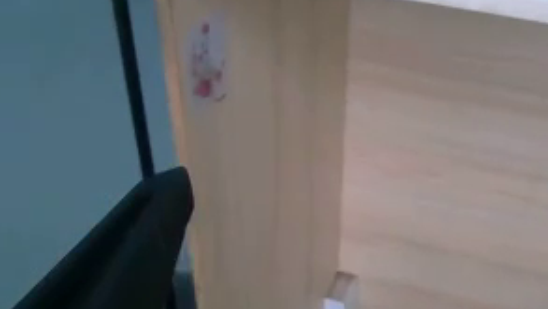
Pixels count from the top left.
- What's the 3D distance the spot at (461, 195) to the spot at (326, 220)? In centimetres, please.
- 23.9 centimetres
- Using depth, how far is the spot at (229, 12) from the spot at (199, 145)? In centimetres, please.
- 13.4 centimetres
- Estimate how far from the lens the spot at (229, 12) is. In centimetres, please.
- 62.5 centimetres
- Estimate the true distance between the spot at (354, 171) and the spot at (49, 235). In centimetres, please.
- 106.3 centimetres
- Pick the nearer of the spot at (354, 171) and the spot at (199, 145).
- The spot at (199, 145)
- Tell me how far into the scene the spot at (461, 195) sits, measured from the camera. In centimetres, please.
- 101.0 centimetres
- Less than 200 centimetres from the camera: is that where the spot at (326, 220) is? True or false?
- True
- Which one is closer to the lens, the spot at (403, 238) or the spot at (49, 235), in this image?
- The spot at (403, 238)
